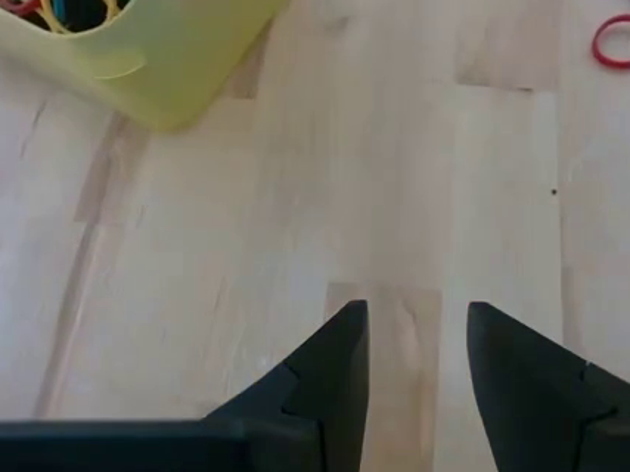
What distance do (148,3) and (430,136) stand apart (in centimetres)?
11.3

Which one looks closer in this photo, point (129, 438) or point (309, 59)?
point (129, 438)

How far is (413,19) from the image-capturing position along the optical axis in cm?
21.8

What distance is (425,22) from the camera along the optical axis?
21.6 cm

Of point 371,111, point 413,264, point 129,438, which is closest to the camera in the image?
point 129,438

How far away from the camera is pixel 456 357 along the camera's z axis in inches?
6.45

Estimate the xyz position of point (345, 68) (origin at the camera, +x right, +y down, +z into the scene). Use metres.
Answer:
(0.014, -0.075, 0.215)

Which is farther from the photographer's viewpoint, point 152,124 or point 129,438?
point 152,124

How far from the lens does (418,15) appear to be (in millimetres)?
218

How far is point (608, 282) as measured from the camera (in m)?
0.162

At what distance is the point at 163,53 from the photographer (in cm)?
18.4

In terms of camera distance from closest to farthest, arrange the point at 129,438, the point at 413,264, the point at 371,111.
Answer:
the point at 129,438 → the point at 413,264 → the point at 371,111

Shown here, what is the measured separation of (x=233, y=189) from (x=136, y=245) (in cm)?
4.4

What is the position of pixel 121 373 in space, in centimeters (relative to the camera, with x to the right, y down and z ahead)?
(-7.0, 5.1, 18.4)

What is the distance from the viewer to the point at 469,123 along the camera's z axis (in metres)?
0.195

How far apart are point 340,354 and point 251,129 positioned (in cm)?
15.2

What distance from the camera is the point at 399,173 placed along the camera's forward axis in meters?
0.192

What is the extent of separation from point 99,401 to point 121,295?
3.9 cm

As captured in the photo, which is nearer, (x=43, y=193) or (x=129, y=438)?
(x=129, y=438)

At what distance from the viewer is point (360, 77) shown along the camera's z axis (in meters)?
0.212

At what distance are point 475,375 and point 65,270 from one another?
0.171 m

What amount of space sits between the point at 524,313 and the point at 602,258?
0.037 m

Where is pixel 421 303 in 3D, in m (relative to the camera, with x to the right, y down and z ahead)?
(0.039, 0.025, 0.173)
